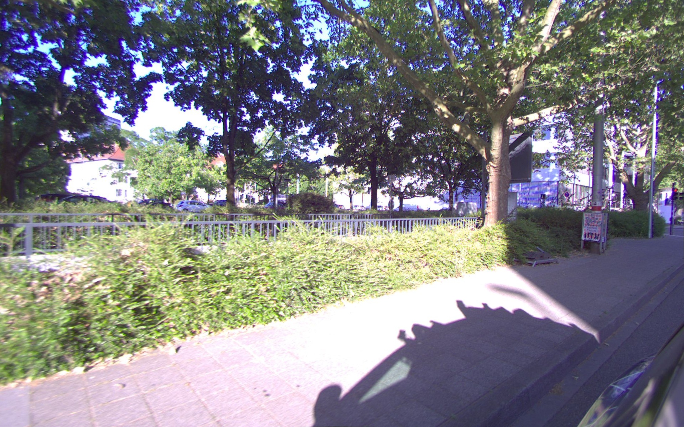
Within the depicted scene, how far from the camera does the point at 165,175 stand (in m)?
53.6

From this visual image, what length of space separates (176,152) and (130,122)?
142 feet

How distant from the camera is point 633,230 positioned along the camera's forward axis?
1944 cm

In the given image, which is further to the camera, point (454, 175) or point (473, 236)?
point (454, 175)

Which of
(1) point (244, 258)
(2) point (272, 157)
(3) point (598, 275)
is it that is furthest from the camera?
(2) point (272, 157)

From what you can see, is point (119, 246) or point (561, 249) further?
point (561, 249)

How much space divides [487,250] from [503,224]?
122 centimetres

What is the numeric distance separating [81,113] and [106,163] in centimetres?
6039

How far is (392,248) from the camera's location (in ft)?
20.0

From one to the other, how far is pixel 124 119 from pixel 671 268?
1955cm

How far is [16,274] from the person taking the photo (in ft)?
11.4

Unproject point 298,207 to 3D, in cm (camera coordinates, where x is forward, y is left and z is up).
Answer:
(1395, 154, 9)

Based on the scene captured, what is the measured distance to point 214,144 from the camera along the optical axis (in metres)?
17.4

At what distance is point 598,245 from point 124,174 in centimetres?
7542

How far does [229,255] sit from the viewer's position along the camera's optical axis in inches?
190

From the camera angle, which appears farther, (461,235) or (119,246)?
(461,235)

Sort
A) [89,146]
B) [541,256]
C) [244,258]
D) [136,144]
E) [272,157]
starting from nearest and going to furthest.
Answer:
[244,258]
[541,256]
[89,146]
[272,157]
[136,144]

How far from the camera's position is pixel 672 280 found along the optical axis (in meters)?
7.64

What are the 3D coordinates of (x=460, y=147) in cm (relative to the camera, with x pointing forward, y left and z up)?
(1985, -692, 334)

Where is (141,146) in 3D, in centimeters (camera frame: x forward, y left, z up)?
(6657, 3684, 1145)

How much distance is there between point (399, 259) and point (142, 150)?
69.5 metres

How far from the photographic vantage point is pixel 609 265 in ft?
28.2

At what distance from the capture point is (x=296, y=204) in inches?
554
